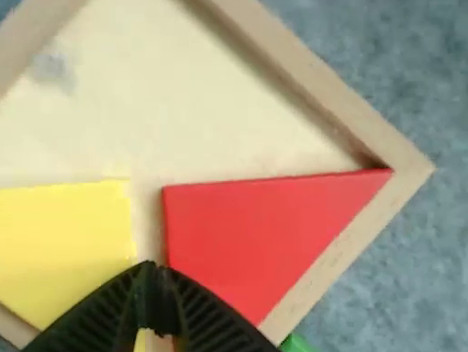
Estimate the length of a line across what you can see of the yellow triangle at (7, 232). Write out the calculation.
True span ~ 3.3 cm
Edges: (4, 189), (14, 312)
Span in pixels = sqrt((14 - 4)**2 + (312 - 189)**2) = 123 px
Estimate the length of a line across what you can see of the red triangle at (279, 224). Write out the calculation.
True span ~ 3.4 cm
Edges: (276, 178), (285, 292)
Span in pixels = sqrt((285 - 276)**2 + (292 - 178)**2) = 114 px
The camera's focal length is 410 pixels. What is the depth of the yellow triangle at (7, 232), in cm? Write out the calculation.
Depth = focal length * true span / span in pixels = 410 * 3.3 / 123 = 11.0 cm
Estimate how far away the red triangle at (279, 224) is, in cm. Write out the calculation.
Depth = focal length * true span / span in pixels = 410 * 3.4 / 114 = 12.2 cm
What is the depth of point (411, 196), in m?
0.132
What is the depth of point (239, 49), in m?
0.120
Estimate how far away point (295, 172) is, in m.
0.125
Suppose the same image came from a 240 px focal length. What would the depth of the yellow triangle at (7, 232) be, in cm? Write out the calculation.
Depth = focal length * true span / span in pixels = 240 * 3.3 / 123 = 6.4 cm
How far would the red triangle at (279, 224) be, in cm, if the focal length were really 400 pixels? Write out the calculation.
Depth = focal length * true span / span in pixels = 400 * 3.4 / 114 = 11.9 cm
